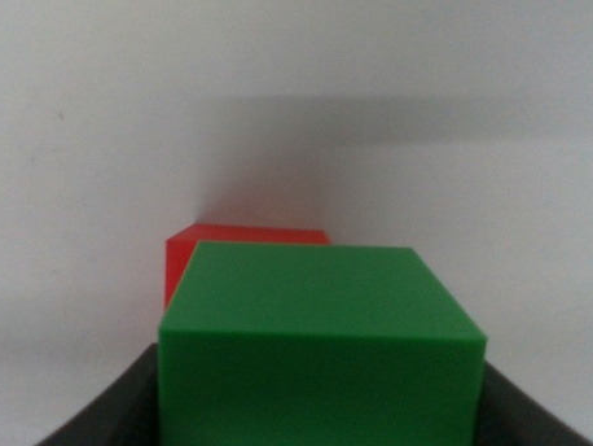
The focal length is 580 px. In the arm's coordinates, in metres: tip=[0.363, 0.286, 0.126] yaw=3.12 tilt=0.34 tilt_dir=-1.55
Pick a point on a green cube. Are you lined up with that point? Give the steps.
Green cube: at (323, 344)
Spot straight below the gripper: (300, 394)
Offset right in the picture ≈ 0.003 m
Offset up in the picture ≈ 0.015 m
Picture right, in the arm's axes = (cos(yaw), sin(yaw)) = (cos(3.12), sin(3.12)) = (-1.000, 0.022)
Picture up, in the arm's axes = (-sin(yaw), cos(yaw)) = (-0.022, -1.000)
Move = offset right × picture right + offset up × picture up = 0.003 × (-1.000, 0.022) + 0.015 × (-0.022, -1.000) = (-0.003, -0.015) m
Goal = tip + move = (0.363, 0.286) + (-0.003, -0.015) = (0.360, 0.271) m
Length of the move = √((-0.003)² + (-0.015)²) = 0.015 m
Lined up (within 0.02 m)? 0.015 < 0.02, so yes
